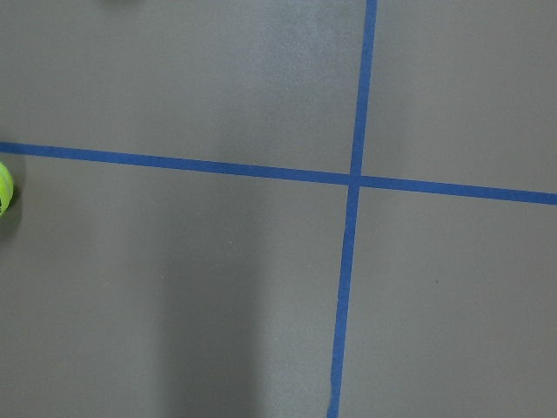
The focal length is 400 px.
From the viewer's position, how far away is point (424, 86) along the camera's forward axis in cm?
36.9

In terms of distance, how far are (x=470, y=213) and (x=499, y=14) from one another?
18.7 centimetres

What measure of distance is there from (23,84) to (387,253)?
37.7 centimetres

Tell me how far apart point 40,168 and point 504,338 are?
1.487ft

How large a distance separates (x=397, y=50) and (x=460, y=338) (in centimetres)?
26.8

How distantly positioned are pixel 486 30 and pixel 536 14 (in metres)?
0.050

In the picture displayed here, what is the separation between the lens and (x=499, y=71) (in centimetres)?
36.8

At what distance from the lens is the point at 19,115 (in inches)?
14.85

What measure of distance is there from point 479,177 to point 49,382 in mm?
437

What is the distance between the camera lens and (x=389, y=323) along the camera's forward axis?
36.3 centimetres

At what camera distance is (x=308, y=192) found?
1.209ft

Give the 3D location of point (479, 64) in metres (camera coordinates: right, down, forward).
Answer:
(0.185, -0.131, 0.368)

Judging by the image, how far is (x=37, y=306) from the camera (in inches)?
14.59

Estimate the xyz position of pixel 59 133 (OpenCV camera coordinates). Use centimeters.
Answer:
(-20.5, -6.9, 37.6)

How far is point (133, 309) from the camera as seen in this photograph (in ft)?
1.210

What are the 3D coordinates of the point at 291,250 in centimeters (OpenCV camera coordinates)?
(1.2, 3.9, 36.7)

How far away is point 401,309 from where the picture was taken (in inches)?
14.29

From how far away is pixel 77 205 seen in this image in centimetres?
37.3
